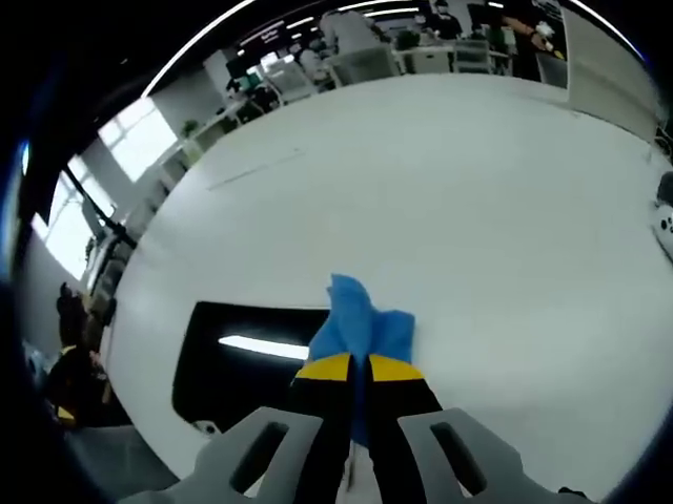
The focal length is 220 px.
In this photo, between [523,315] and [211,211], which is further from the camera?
[211,211]

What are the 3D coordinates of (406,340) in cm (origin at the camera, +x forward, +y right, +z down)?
(11.3, 3.2, 4.6)

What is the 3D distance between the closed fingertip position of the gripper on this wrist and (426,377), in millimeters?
55

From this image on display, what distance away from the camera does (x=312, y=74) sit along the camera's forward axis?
1.417 meters

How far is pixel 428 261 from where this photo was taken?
0.616 feet

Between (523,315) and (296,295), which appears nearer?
(523,315)

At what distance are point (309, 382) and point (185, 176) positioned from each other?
3.481ft

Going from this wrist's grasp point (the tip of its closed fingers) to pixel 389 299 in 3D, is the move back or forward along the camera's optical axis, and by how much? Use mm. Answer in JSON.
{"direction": "forward", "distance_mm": 52}

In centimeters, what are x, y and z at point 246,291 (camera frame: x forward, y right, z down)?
(23.4, -11.7, 3.9)

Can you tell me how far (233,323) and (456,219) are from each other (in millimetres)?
256

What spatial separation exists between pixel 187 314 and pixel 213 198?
0.294 m

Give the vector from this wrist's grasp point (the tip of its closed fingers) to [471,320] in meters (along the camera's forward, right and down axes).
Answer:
(0.020, 0.083, -0.006)

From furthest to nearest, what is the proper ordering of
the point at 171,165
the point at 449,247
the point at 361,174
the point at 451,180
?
the point at 171,165
the point at 361,174
the point at 451,180
the point at 449,247

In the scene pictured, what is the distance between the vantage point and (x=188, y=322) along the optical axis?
0.230m

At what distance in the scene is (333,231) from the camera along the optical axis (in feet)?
0.800

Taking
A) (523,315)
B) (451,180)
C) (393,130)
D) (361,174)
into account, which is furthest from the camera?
(393,130)

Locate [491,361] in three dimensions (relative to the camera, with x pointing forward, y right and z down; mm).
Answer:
(125, 104, 77)

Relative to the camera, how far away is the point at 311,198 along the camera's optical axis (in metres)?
0.294

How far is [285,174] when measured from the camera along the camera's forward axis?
1.191 ft

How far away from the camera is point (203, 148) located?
280.1 centimetres

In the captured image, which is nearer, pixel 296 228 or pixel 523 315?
pixel 523 315

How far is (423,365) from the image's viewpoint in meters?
0.141

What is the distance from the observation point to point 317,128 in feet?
1.528

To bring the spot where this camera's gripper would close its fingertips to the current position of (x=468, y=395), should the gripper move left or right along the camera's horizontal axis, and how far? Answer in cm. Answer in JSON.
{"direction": "right", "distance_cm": 7.3}

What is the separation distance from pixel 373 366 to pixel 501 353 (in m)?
0.109

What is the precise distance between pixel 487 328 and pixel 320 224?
0.673 ft

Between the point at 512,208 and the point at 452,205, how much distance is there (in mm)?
71
